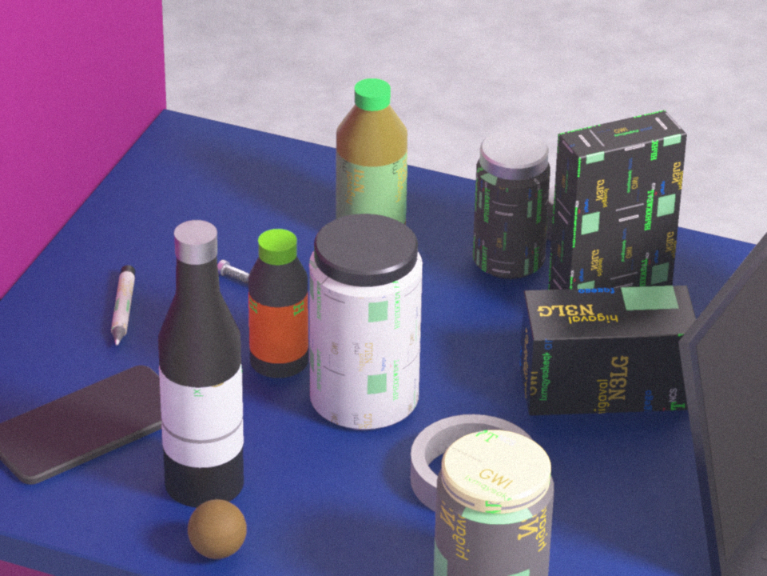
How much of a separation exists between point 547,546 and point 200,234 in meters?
0.329

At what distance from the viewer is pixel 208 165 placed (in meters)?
2.349

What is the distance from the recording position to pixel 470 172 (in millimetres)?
3559

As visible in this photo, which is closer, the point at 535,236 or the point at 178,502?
the point at 178,502

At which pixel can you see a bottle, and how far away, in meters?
[278,307], 2.065 meters

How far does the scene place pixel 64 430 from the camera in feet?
6.685

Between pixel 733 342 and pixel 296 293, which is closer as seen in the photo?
pixel 733 342

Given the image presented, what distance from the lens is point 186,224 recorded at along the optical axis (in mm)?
1874

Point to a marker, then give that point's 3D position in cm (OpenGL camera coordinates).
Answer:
[123, 302], at (-21.2, -1.2, -216.3)

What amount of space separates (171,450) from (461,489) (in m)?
0.253

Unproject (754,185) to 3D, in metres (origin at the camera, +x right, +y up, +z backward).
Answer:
(0.497, 0.137, -3.544)

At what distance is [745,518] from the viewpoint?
1.930m

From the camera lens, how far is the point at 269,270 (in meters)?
2.055

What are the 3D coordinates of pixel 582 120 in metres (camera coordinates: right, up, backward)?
(0.276, 0.232, -3.666)

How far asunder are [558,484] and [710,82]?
1.827 m

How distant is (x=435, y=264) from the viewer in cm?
223.3

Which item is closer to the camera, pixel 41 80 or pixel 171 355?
pixel 171 355

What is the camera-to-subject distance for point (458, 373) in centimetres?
211.5

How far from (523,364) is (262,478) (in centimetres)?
23.6
